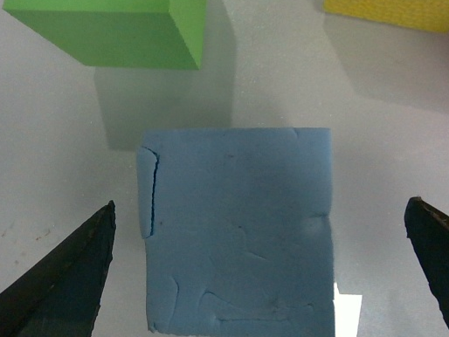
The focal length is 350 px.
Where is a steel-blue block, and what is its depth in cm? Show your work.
Location: (238, 227)
Edges: (142, 234), (331, 231)
Span in the image = √((331 - 142)² + (234 - 231)²) = 189 px
Real span ≈ 5.6 cm
Depth = focal length × real span / span in the image = 350 × 5.6 / 189 = 10.4 cm
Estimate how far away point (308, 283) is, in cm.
10.0
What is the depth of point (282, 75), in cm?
18.1
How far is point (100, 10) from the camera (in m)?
0.122
